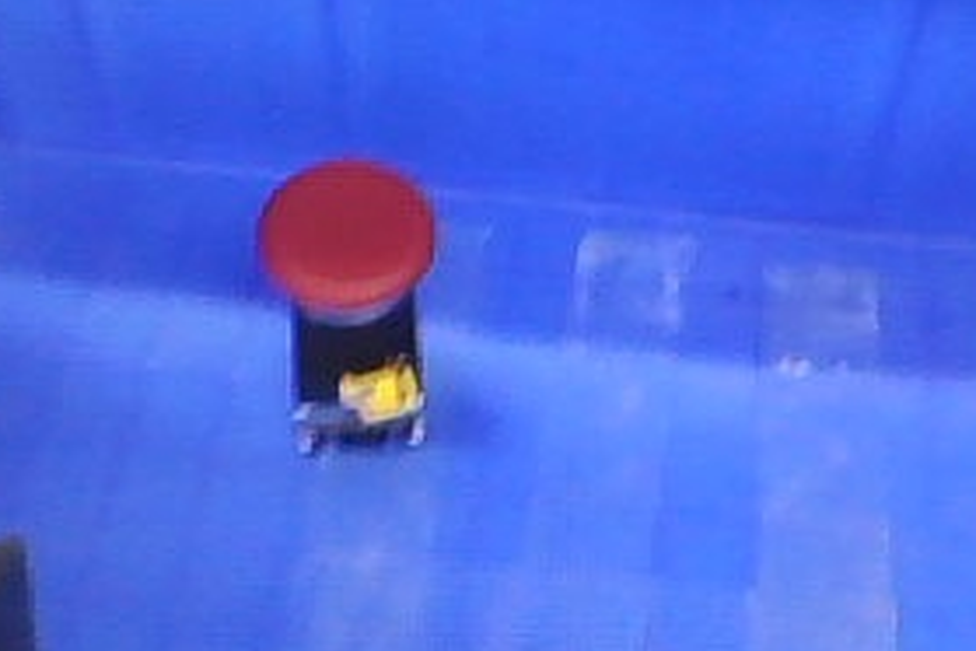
Input: How much jaw opening does the red button require, in mm? Return JSON.
Output: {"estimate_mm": 35}
Input: How far off is the red button near (351,218) from the blue box near (925,113), in mm? Return JSON.
Output: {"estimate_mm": 145}
